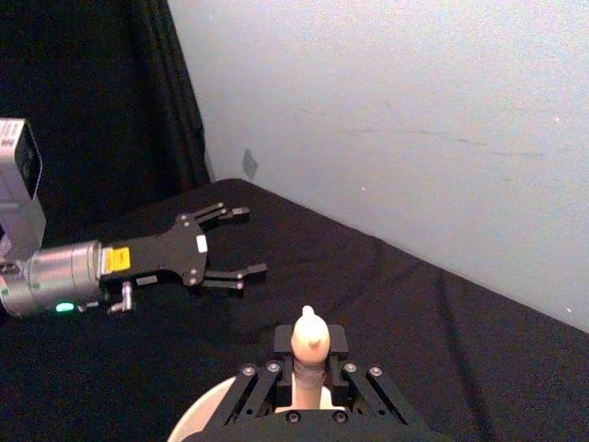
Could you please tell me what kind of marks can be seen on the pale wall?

Thin dark scuff marks

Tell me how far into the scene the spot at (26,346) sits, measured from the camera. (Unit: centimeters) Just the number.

43.5

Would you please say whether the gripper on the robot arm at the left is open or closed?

Open

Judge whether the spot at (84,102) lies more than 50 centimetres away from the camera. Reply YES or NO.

YES.

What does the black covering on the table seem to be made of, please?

Fabric

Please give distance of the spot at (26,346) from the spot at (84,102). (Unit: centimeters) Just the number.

56.5

